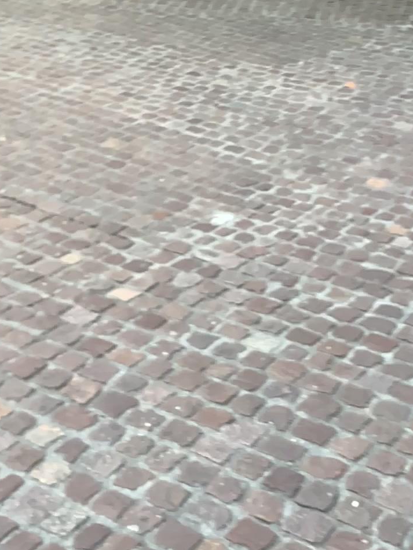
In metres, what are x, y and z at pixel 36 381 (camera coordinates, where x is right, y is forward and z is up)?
(-0.48, 2.70, -0.30)

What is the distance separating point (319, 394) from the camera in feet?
8.64

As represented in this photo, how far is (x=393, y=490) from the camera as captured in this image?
2255 mm

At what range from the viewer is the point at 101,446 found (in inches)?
95.4

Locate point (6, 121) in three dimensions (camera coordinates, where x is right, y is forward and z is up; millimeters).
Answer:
(-1024, 4835, 791)

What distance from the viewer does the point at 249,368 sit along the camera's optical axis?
9.06 ft

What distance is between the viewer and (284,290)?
10.5 ft

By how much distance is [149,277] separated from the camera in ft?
10.9

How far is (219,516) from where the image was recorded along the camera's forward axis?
7.15 ft

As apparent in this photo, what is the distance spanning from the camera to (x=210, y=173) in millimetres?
4260

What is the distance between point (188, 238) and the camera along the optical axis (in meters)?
3.62
